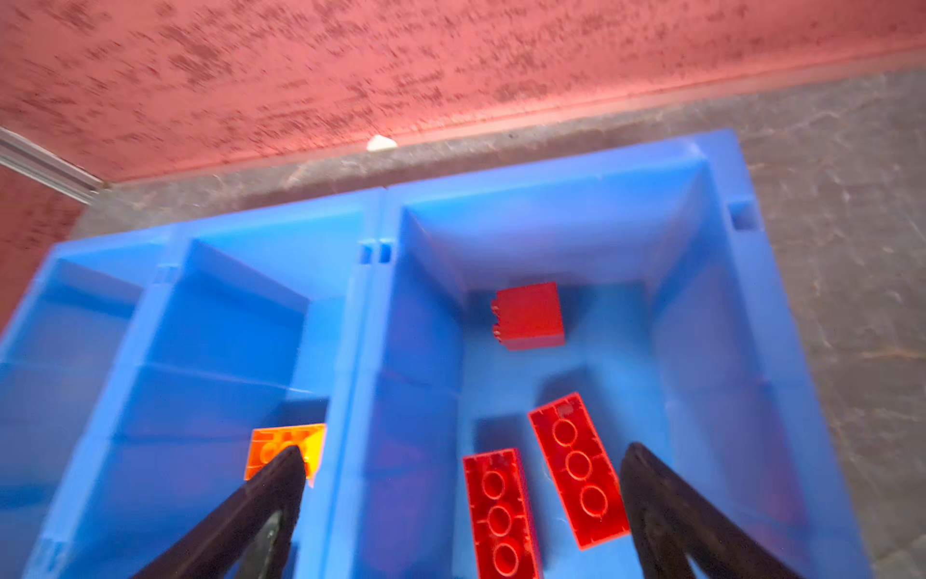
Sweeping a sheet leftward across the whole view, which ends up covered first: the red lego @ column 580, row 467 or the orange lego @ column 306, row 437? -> The red lego.
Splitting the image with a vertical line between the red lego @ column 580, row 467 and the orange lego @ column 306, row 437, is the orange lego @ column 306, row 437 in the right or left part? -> Left.
